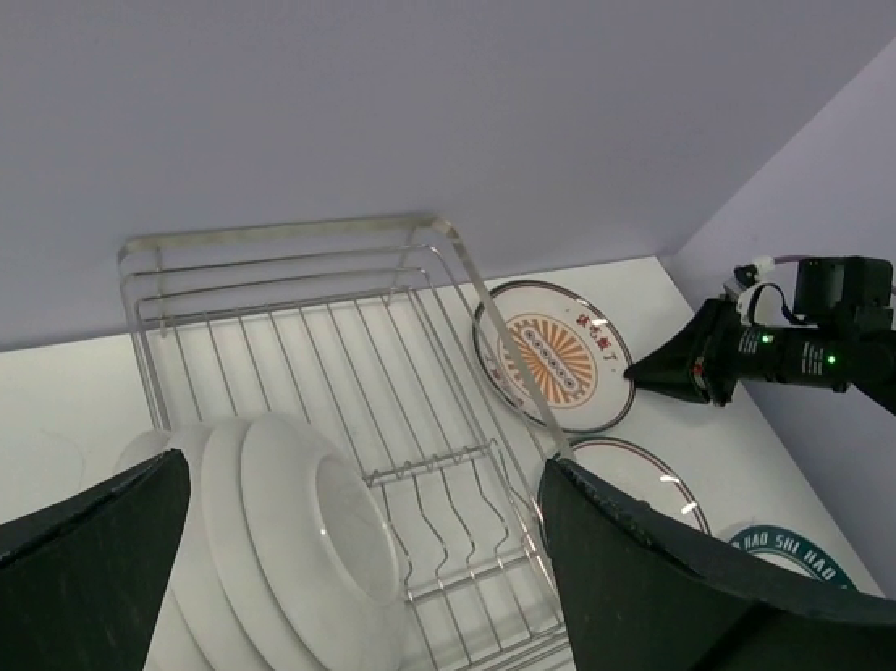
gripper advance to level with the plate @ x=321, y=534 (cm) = 9.3
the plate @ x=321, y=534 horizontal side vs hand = left
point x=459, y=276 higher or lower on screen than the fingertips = higher
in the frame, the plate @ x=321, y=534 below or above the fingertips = below
